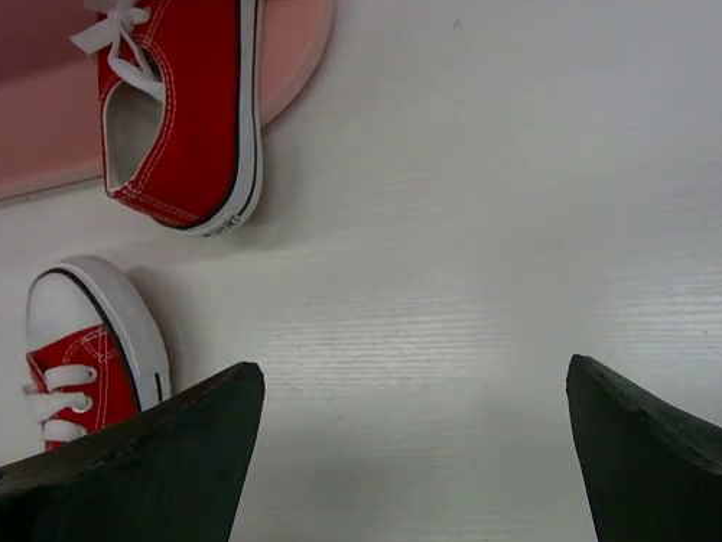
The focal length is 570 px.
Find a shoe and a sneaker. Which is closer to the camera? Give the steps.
Shoe: pixel (175, 36), depth ≈ 28.5 cm
Sneaker: pixel (94, 346), depth ≈ 31.7 cm
Comparison: 28.5 < 31.7
Answer: shoe
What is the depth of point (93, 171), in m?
0.370
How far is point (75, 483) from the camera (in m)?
0.074
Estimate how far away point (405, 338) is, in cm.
32.2
